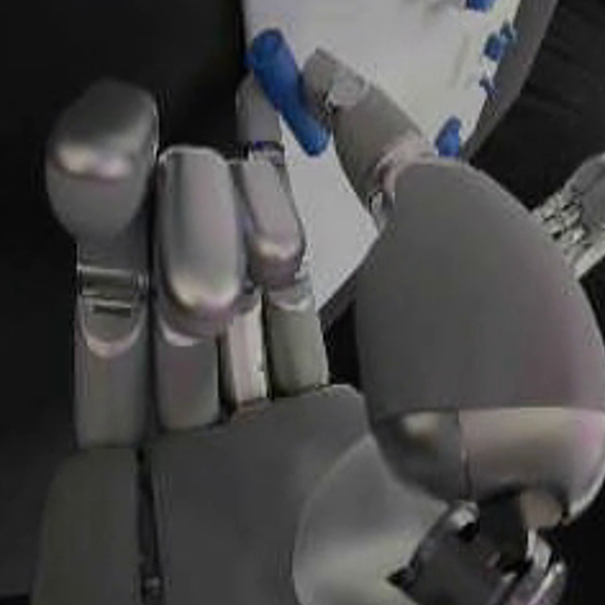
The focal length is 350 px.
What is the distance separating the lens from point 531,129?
1100 mm

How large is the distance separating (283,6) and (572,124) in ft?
5.317

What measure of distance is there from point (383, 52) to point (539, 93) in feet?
5.077

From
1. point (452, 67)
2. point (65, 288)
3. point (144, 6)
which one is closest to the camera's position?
point (144, 6)

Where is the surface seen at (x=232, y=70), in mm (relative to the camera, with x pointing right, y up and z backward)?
(-31, 75, -127)

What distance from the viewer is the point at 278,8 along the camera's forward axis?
0.112 metres

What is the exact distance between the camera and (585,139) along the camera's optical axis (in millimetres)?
1079

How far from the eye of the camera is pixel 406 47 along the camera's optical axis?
0.591 ft

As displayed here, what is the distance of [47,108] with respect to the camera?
0.288ft

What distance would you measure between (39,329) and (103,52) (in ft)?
0.368

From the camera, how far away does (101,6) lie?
0.078m

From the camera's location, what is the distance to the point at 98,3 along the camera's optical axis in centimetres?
7.7

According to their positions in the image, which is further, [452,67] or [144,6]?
[452,67]

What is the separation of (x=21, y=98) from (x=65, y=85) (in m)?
0.015

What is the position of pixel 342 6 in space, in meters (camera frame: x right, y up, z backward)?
(0.017, 0.106, -0.129)

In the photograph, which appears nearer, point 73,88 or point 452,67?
point 73,88

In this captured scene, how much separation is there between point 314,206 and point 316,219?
1.3 cm

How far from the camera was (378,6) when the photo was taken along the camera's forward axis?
0.466 ft

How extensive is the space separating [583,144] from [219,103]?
158.0 cm

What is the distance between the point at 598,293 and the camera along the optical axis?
829 mm

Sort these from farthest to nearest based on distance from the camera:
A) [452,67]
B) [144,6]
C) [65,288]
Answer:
[452,67], [65,288], [144,6]

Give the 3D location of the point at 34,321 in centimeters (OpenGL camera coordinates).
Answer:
(-12.6, -1.5, -13.8)
